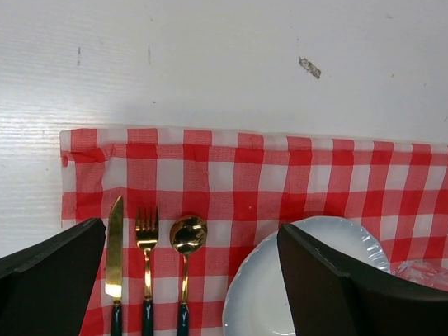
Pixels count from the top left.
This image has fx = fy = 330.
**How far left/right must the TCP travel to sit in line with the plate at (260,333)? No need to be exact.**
Probably 7 centimetres to the right.

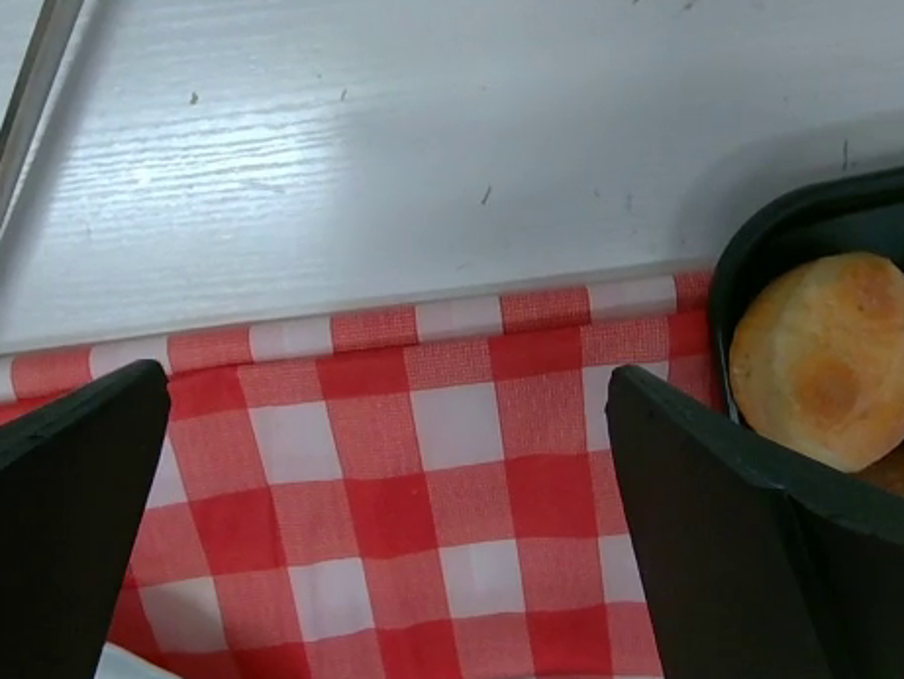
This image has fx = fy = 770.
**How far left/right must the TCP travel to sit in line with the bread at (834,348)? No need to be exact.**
Probably 12 centimetres to the right.

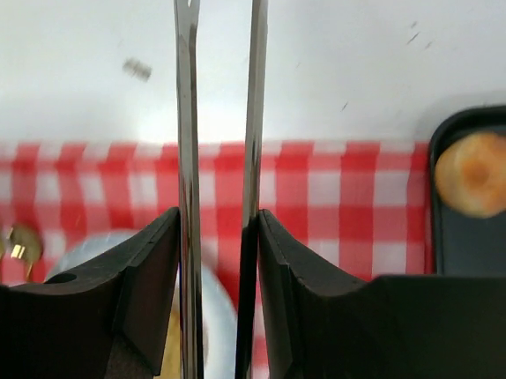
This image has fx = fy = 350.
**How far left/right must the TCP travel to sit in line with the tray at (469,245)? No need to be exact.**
Probably 21 centimetres to the right.

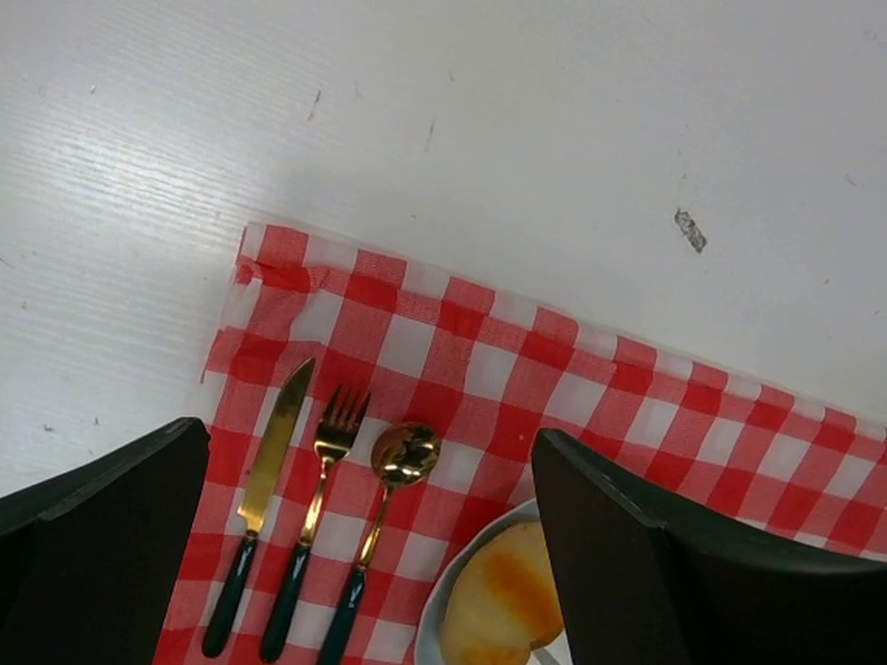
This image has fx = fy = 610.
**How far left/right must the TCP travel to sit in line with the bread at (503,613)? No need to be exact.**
Probably 6 centimetres to the right.

